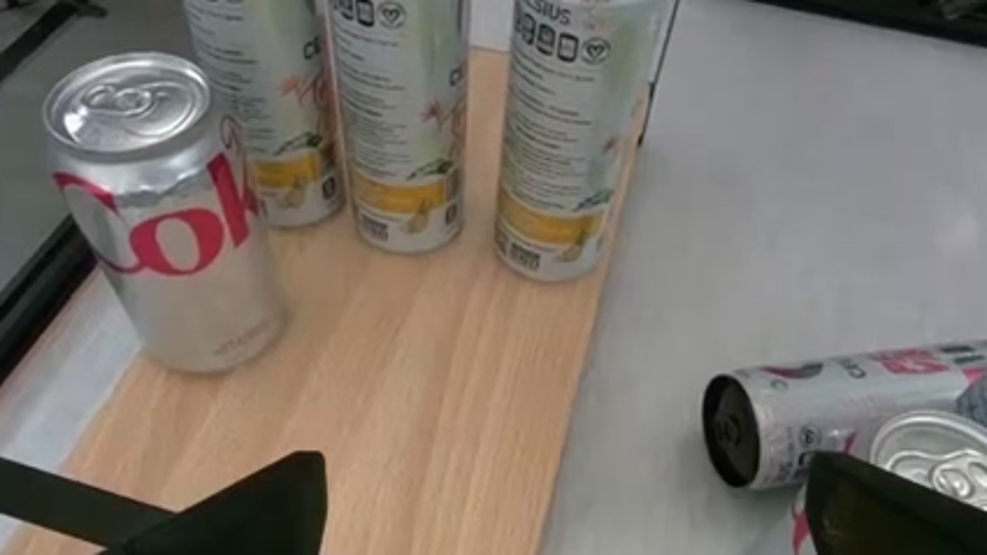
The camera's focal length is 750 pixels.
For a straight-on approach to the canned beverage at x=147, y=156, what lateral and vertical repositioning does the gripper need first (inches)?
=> 4.9 inches to the left, 1.3 inches up
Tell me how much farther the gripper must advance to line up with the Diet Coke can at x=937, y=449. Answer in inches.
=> 4.9 inches
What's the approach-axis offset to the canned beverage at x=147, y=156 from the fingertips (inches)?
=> 6.1 inches
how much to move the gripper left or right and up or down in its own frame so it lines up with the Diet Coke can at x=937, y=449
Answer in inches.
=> 5.4 inches to the right, 2.3 inches down
